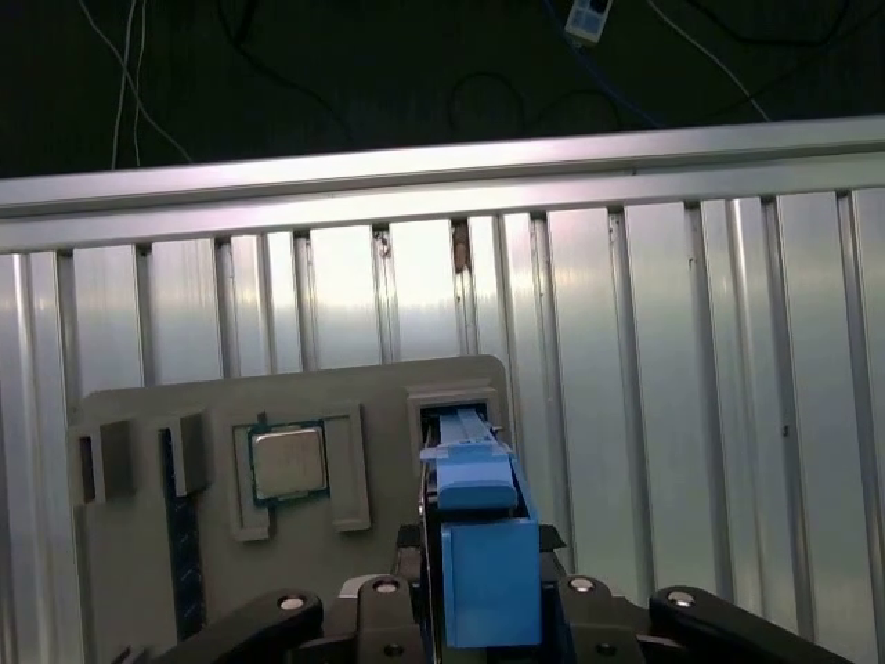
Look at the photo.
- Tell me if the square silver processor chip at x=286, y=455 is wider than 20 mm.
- Yep.
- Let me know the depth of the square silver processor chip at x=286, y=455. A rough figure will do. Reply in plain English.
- Looks like 256 mm.
